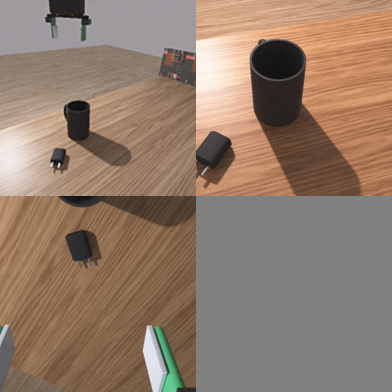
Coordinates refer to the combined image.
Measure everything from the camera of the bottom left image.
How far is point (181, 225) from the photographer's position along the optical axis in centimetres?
41.7

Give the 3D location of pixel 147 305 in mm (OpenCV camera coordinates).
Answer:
(99, 23, 501)

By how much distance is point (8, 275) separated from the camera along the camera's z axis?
45.3cm

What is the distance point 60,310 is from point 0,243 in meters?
0.176

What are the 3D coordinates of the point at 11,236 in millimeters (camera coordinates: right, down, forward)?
(-150, -100, 414)

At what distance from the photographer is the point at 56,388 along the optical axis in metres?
1.720

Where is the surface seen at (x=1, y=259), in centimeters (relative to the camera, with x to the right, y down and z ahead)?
(-17.7, -6.4, 43.5)

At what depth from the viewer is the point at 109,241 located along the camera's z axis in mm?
427

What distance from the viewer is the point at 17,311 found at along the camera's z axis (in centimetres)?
49.7

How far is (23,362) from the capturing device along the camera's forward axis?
57.6 centimetres

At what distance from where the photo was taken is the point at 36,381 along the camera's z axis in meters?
1.672

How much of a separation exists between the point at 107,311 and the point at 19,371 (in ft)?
4.373

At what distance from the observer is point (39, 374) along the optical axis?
1.967ft

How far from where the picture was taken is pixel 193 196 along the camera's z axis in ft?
1.291
